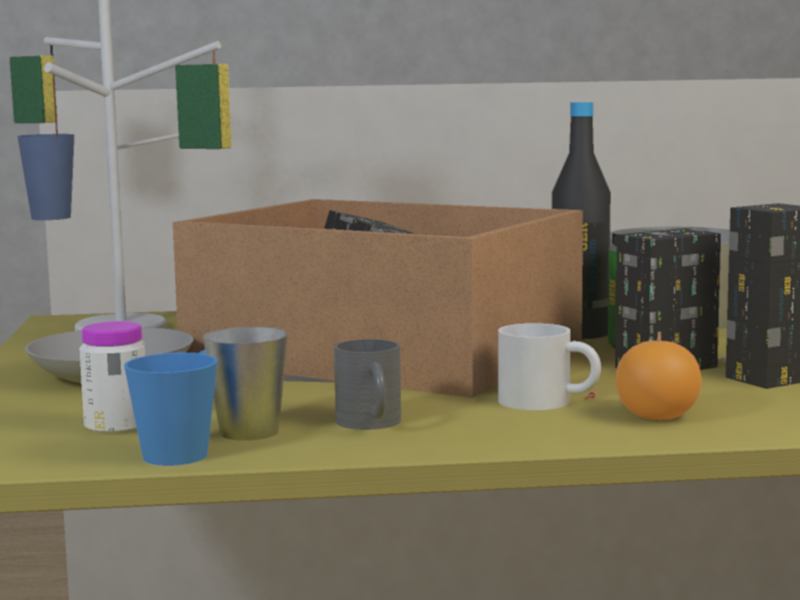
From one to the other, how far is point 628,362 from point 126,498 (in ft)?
1.62

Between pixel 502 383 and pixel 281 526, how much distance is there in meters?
1.01

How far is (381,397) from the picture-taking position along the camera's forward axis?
1.24 metres

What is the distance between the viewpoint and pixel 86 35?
3811 mm

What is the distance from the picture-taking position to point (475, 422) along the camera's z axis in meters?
1.31

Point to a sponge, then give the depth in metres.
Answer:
[32,89], 1.780 metres

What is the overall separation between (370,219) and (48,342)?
0.44 metres

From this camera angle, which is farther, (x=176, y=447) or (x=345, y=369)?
(x=345, y=369)

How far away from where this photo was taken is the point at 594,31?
13.659 ft

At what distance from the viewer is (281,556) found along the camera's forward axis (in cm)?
228.8

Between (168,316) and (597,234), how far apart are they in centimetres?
63.6

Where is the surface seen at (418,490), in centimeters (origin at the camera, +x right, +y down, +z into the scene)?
(1.7, 17.0, 117.8)

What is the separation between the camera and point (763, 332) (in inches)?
55.69

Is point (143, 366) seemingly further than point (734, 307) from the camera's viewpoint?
No

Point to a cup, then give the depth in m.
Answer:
(248, 380), 1.237 m

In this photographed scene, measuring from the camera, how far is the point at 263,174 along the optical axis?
7.128 feet

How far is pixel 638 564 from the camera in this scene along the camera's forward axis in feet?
7.74

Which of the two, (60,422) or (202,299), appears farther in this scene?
(202,299)

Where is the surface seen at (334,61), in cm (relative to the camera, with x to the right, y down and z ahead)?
(-19.8, -72.3, 398.9)
